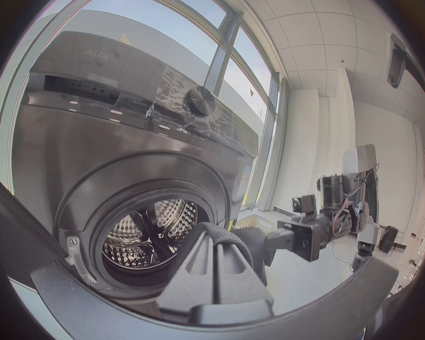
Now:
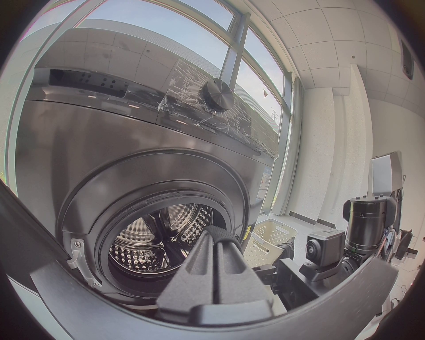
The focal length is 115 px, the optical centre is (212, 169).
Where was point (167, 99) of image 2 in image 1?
[154, 107]
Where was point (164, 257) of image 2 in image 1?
[152, 253]
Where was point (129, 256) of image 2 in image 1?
[119, 254]
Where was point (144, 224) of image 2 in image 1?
[131, 222]
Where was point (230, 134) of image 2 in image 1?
[212, 136]
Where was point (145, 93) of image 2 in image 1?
[134, 101]
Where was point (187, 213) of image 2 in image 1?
[173, 210]
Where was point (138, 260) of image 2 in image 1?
[127, 257]
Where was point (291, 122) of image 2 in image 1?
[276, 120]
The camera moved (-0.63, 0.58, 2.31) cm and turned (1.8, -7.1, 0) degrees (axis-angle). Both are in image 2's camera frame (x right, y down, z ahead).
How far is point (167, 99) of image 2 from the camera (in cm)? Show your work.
Same point in image 1: (154, 107)
Lens distortion: too large to triangulate
Depth by eye ≈ 12.5 cm
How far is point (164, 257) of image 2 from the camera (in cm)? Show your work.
Same point in image 1: (152, 253)
Lens distortion: too large to triangulate
Depth by eye ≈ 44.3 cm
